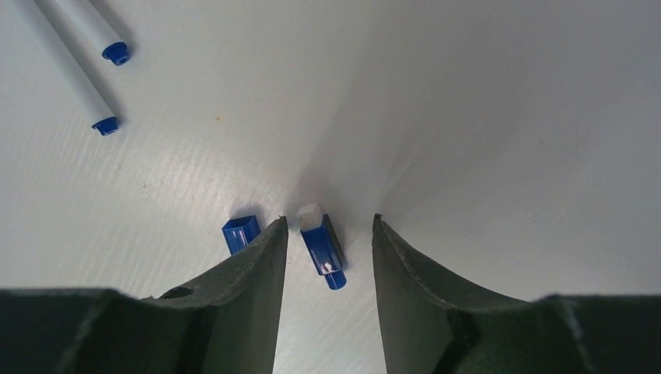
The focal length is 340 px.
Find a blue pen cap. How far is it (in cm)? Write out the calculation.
Pixel: (242, 230)
Endpoints: (225, 239), (258, 227)
Apparent span = sqrt((258 - 225)**2 + (239 - 227)**2) = 35 px
Actual span ~ 1.5 cm
Distance from the camera = focal length * actual span / apparent span = 340 * 1.5 / 35 = 14.6 cm
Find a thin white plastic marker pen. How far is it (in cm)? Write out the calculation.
Pixel: (95, 29)
Endpoints: (85, 36), (104, 19)
Apparent span = sqrt((104 - 85)**2 + (36 - 19)**2) = 25 px
Actual span ~ 1.0 cm
Distance from the camera = focal length * actual span / apparent span = 340 * 1.0 / 25 = 13.6 cm
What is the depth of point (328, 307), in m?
0.169
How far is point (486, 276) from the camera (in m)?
0.157
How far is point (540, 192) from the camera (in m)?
0.142
